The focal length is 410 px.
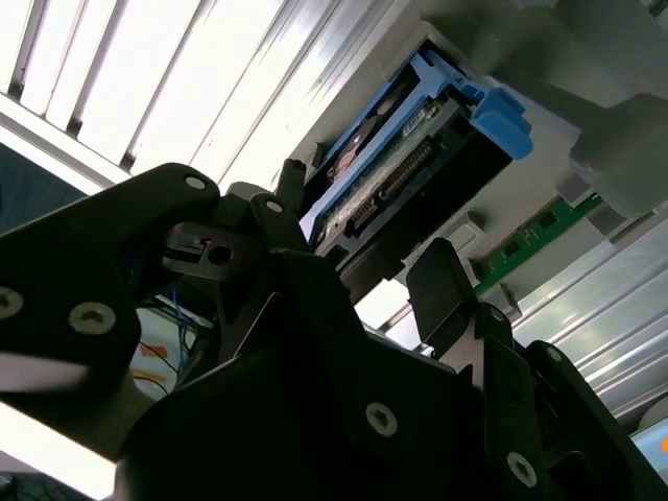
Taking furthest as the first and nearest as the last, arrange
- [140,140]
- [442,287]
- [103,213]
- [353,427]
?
1. [140,140]
2. [442,287]
3. [103,213]
4. [353,427]

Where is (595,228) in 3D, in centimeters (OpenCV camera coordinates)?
(18.1, -1.4, 28.2)

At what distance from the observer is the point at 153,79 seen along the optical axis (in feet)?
0.85

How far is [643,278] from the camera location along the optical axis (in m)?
0.31

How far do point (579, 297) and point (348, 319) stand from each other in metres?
0.31

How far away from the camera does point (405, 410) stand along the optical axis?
0.231 ft

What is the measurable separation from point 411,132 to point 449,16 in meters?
0.13

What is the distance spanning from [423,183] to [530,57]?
0.543 feet

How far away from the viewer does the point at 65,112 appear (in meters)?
0.28

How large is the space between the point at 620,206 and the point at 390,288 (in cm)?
21.3

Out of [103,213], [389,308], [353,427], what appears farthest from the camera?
[389,308]

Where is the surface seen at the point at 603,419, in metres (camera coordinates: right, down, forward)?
(0.067, 0.042, 0.101)

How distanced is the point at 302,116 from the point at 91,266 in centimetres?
21.5

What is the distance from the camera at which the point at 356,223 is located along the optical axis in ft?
0.43

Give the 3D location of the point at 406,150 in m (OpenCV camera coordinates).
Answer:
(0.022, -0.030, 0.125)

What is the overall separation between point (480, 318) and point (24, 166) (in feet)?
4.79

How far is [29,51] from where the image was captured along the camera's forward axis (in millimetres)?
256

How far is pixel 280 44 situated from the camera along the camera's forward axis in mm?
244

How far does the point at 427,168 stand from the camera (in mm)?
117

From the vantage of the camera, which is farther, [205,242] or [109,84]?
[109,84]

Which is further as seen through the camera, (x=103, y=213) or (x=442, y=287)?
(x=442, y=287)

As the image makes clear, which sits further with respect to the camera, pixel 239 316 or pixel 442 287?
pixel 442 287

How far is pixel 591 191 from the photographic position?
247 millimetres
